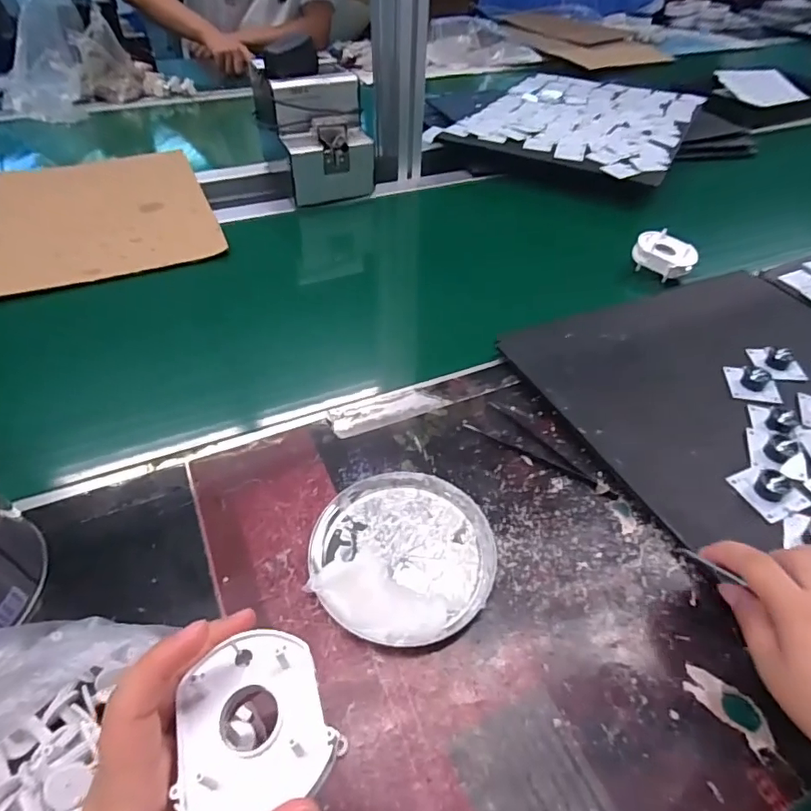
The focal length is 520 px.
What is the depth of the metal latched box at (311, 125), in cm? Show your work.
Edge pixels: (320, 71), (320, 205)
Real size across the view ≈ 19.6 cm
Size in the image = 205 - 71 = 134 px
Distance = focal length * real size / size in the image = 520 * 19.6 / 134 = 76.1 cm
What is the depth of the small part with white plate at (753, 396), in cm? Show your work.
Edge pixels: (722, 368), (781, 403)
Real size across the view ≈ 6.4 cm
Size in the image = sqrt((781 - 722)^2 + (403 - 368)^2) = 69 px
Distance = focal length * real size / size in the image = 520 * 6.4 / 69 = 48.2 cm
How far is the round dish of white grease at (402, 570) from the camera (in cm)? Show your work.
Edge pixels: (307, 559), (498, 559)
Real size across the view ≈ 13.5 cm
Size in the image = 498 - 307 = 191 px
Distance = focal length * real size / size in the image = 520 * 13.5 / 191 = 36.8 cm
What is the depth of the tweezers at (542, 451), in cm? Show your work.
Edge pixels: (466, 420), (618, 498)
Real size across the view ≈ 14.3 cm
Size in the image = sqrt((618 - 466)^2 + (498 - 420)^2) = 171 px
Distance = focal length * real size / size in the image = 520 * 14.3 / 171 = 43.5 cm
